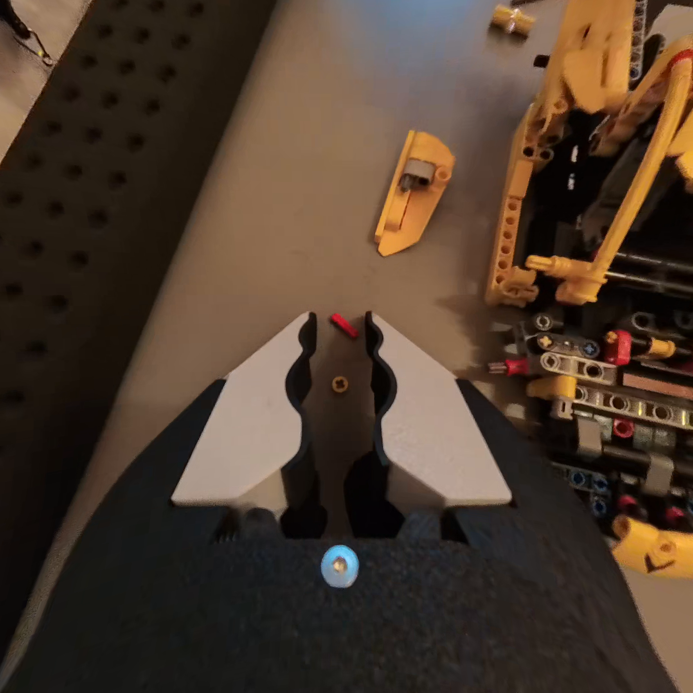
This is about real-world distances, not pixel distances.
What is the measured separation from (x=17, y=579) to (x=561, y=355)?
0.236 m

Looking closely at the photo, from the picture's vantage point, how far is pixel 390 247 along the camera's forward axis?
0.162m

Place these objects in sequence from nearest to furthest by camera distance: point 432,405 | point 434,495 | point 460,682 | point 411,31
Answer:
1. point 460,682
2. point 434,495
3. point 432,405
4. point 411,31

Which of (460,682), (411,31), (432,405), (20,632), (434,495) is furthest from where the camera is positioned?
(411,31)

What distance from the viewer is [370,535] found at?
0.135 metres

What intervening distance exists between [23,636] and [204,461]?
0.155 m

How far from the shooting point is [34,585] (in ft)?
0.441

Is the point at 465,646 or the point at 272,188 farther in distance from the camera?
the point at 272,188

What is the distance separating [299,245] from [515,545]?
15.1cm

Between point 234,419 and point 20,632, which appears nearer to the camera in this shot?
point 234,419

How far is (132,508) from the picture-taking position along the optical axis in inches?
2.40

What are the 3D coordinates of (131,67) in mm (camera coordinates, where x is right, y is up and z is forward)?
(-114, 148, 168)

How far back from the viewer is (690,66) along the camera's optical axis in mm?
99

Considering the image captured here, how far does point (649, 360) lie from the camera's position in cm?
12.8

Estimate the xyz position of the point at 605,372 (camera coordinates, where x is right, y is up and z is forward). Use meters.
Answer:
(0.098, -0.010, 0.120)

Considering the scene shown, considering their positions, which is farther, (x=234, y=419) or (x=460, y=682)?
(x=234, y=419)

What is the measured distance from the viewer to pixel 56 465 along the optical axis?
13.4 centimetres

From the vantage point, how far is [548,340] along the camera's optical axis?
12.4 cm

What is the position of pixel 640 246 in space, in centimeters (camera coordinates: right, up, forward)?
(10.6, 3.6, 11.5)

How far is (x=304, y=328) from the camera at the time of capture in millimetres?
122

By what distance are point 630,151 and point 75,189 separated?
0.799 feet

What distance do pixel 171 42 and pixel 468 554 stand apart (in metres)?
0.254

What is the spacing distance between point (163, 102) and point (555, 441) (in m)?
0.243
